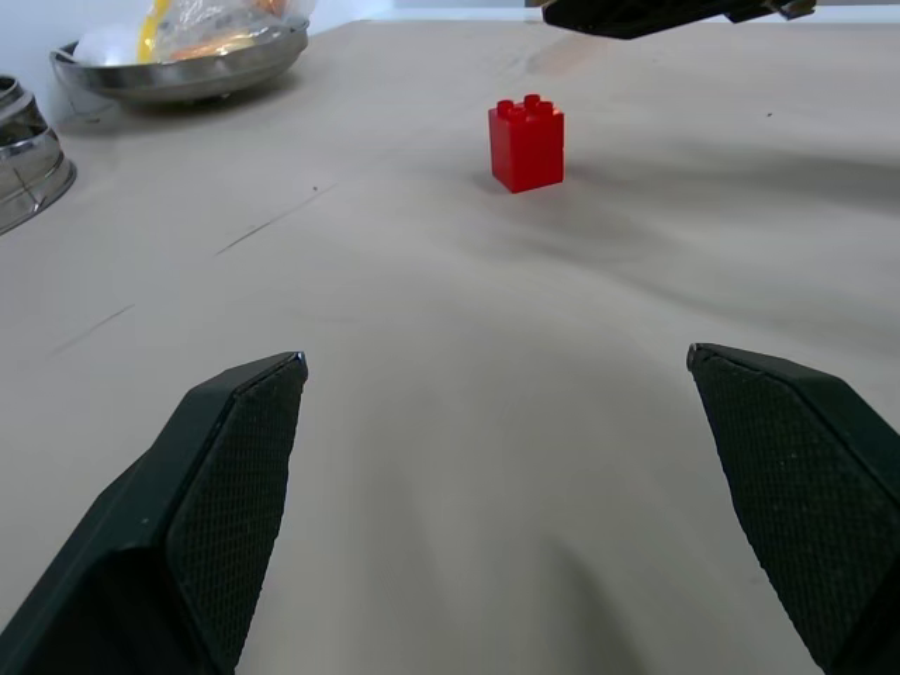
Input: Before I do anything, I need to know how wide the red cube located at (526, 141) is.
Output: Looks like 0.038 meters.
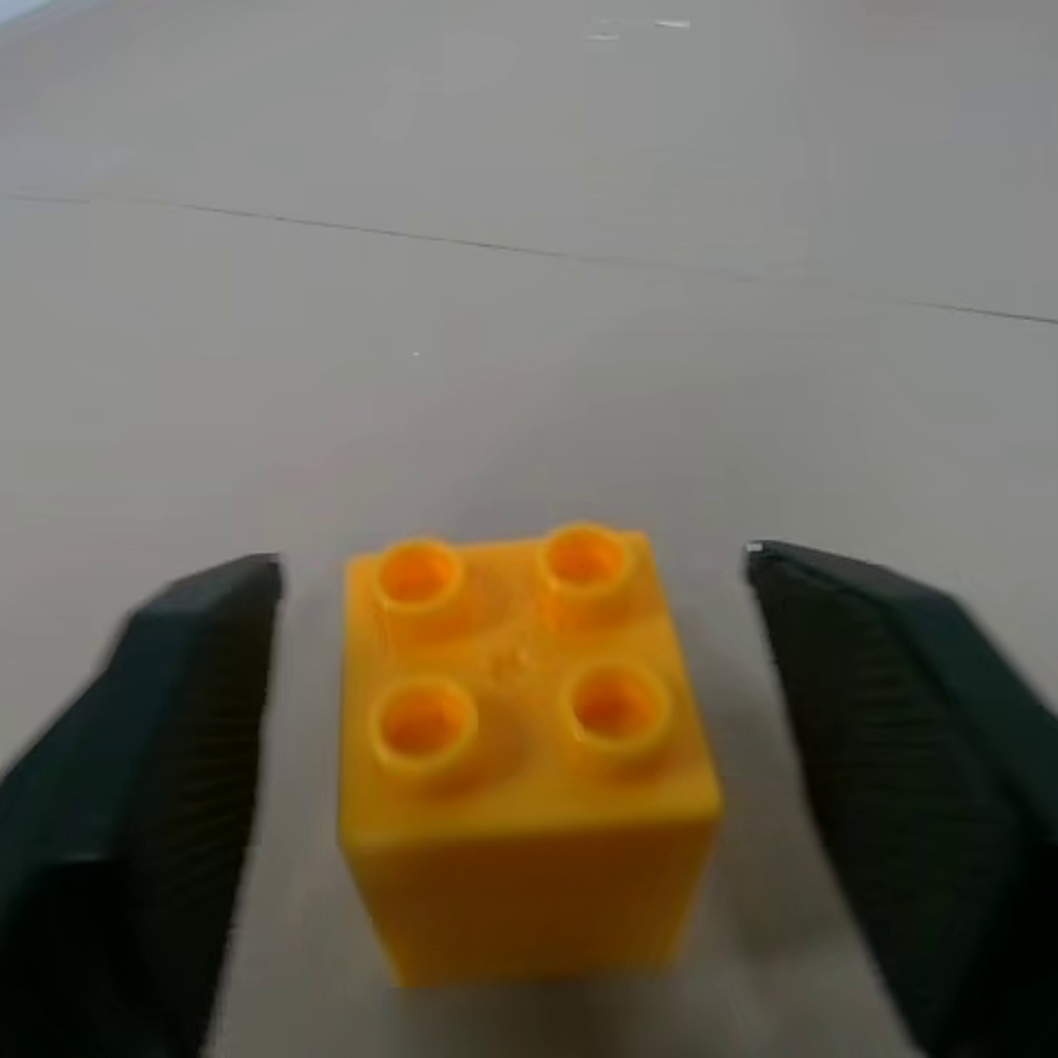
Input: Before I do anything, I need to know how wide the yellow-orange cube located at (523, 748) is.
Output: Looks like 0.032 meters.
